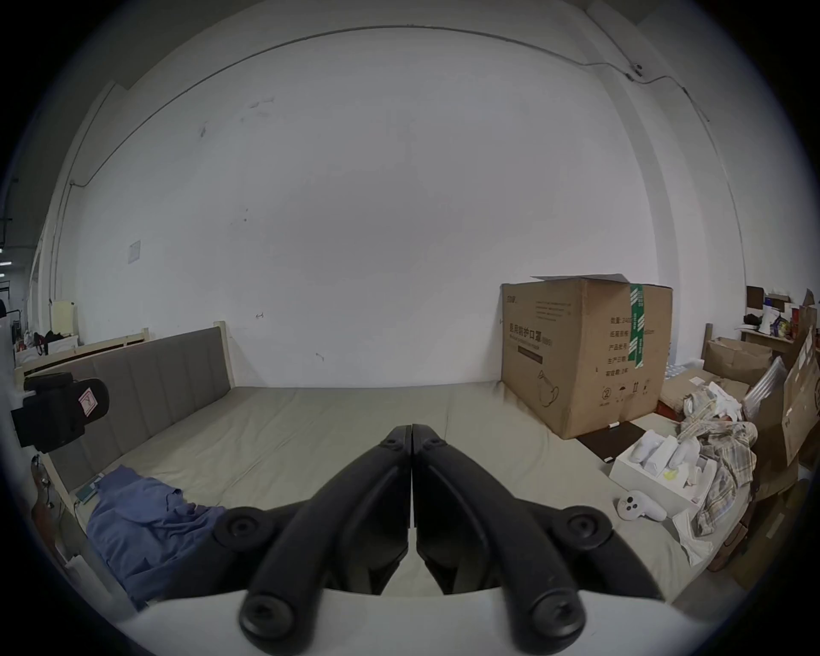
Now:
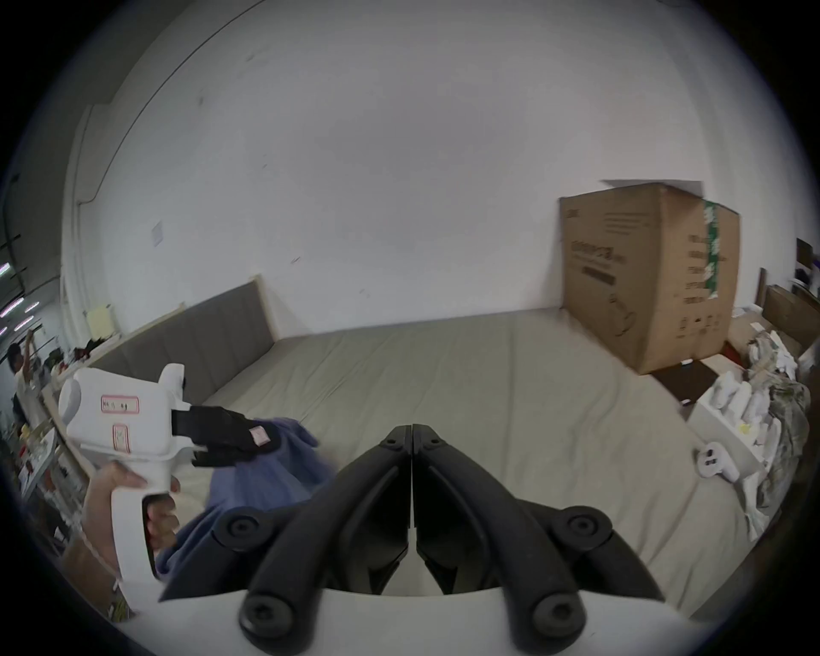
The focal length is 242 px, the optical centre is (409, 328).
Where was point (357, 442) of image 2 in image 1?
[304, 488]
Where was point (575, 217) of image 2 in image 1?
[512, 303]
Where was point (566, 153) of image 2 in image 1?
[514, 242]
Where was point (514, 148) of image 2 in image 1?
[468, 237]
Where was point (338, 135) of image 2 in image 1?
[317, 205]
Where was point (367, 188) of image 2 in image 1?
[334, 261]
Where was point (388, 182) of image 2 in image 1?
[353, 258]
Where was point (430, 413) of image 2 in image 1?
hidden
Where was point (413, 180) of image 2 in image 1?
[375, 259]
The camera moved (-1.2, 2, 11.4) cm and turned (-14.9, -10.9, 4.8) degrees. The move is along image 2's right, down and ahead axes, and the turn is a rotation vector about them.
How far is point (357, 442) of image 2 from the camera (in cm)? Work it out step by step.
Same point in image 1: (304, 488)
Lens distortion: too large to triangulate
Estimated depth ≈ 48.0 cm
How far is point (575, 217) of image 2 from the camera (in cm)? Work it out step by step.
Same point in image 1: (512, 303)
Lens distortion: too large to triangulate
Estimated depth ≈ 74.8 cm
